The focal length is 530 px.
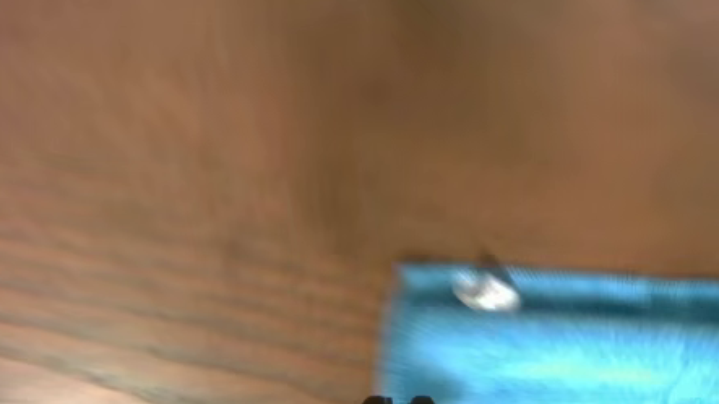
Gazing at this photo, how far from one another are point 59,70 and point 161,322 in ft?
0.374

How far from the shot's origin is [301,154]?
252 millimetres

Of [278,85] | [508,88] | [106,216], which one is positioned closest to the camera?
[106,216]

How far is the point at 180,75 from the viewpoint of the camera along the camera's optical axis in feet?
0.797

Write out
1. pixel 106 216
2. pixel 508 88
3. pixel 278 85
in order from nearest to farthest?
1. pixel 106 216
2. pixel 278 85
3. pixel 508 88

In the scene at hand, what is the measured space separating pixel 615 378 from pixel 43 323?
0.282 metres

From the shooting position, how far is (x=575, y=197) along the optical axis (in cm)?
28.4

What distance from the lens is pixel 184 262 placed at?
23.5cm

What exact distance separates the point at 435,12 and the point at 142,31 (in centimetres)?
14.0

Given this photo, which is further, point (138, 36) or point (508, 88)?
point (508, 88)

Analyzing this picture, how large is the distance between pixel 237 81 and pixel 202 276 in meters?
0.090

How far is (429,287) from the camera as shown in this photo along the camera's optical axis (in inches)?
10.23

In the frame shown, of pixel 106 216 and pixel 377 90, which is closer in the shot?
pixel 106 216

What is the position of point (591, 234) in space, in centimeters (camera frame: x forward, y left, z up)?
(28.4, -12.9, -1.8)

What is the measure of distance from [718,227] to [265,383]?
0.279m

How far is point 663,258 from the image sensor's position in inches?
11.59

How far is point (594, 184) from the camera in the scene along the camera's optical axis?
287 millimetres

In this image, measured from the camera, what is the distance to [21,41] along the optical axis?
0.754 feet

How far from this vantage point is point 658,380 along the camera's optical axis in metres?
0.283

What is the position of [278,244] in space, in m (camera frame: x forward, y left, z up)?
(0.245, 0.037, -0.020)

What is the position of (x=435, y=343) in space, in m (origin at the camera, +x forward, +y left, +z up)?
(0.257, -0.038, -0.071)

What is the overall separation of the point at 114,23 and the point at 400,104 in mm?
131
